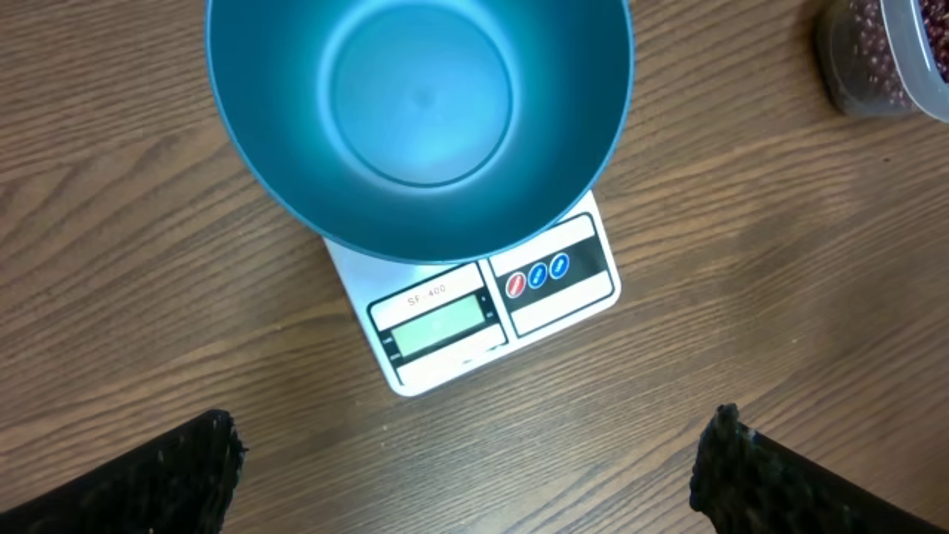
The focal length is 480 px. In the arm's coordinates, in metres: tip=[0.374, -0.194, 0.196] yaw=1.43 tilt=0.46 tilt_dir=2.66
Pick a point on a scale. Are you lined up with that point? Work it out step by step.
Scale: at (450, 316)
Going straight down, the gripper lands at: (421, 320)
Gap right in the picture ≈ 0.016 m
Gap up in the picture ≈ 0.002 m
Picture right, in the arm's axes = (cos(yaw), sin(yaw)) = (cos(1.43), sin(1.43)) = (0.140, 0.990)
Picture up, in the arm's axes = (-sin(yaw), cos(yaw)) = (-0.990, 0.140)
Move = gap right × picture right + gap up × picture up = 0.016 × (0.140, 0.990) + 0.002 × (-0.990, 0.140) = (0.000, 0.016) m
Target = tip + move = (0.374, -0.194) + (0.000, 0.016) = (0.374, -0.178) m
Distance to move = √(0.000² + 0.016²) = 0.016 m
Lined up (within 0.02 m)? 0.016 < 0.02, so yes
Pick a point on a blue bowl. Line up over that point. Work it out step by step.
Blue bowl: at (423, 113)
Going straight down, the gripper lands at: (421, 320)
Gap right in the picture ≈ -0.002 m
Gap up in the picture ≈ 0.111 m
Picture right, in the arm's axes = (cos(yaw), sin(yaw)) = (cos(1.43), sin(1.43)) = (0.140, 0.990)
Picture up, in the arm's axes = (-sin(yaw), cos(yaw)) = (-0.990, 0.140)
Move = gap right × picture right + gap up × picture up = -0.002 × (0.140, 0.990) + 0.111 × (-0.990, 0.140) = (-0.110, 0.014) m
Target = tip + move = (0.374, -0.194) + (-0.110, 0.014) = (0.264, -0.180) m
Distance to move = √((-0.110)² + 0.014²) = 0.111 m
Lined up already (within 0.02 m)? 0.111 ≥ 0.02, so no
